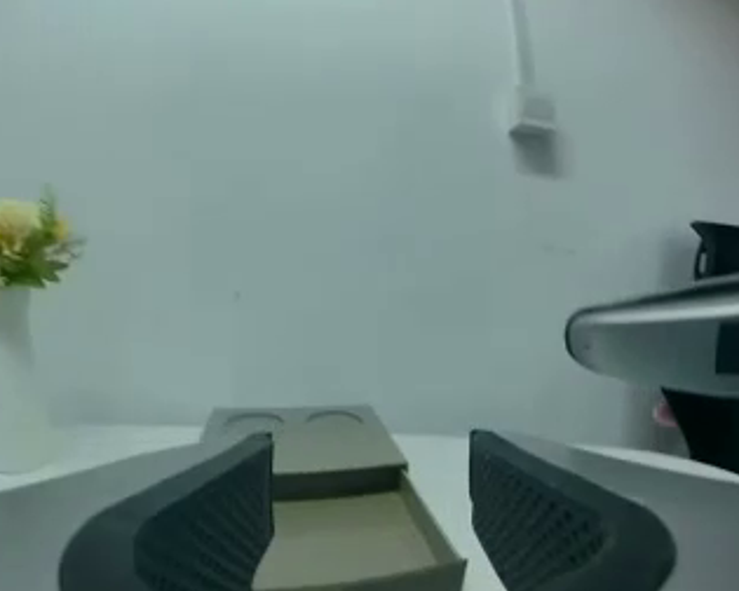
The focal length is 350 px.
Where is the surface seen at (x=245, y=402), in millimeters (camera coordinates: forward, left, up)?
(559, 204, -178)

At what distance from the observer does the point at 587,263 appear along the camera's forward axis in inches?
25.07

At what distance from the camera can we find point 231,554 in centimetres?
7.4

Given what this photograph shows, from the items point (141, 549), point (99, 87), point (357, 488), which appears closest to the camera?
point (141, 549)

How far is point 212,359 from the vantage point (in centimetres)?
55.0

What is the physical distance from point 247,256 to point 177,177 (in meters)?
0.184

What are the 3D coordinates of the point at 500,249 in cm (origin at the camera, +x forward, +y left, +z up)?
(60.9, -23.7, 8.1)

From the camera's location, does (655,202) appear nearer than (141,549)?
No

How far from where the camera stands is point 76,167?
0.502m

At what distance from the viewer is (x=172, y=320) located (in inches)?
21.21

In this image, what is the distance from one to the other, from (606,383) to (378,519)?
58.3 cm

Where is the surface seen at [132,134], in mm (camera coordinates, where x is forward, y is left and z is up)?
(515, 416, 275)

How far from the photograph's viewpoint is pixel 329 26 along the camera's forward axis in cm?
55.1

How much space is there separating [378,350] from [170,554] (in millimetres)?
538

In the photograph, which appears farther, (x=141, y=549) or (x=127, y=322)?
(x=127, y=322)

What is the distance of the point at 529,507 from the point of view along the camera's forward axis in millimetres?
68

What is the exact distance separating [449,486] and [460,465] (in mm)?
59

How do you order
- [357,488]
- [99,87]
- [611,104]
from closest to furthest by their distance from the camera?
[357,488] → [99,87] → [611,104]

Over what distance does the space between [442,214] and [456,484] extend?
1.376ft

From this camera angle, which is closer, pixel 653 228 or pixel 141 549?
pixel 141 549

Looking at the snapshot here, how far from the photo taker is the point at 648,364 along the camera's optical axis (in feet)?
0.375

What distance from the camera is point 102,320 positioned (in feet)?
1.710

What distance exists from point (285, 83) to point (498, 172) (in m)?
0.417
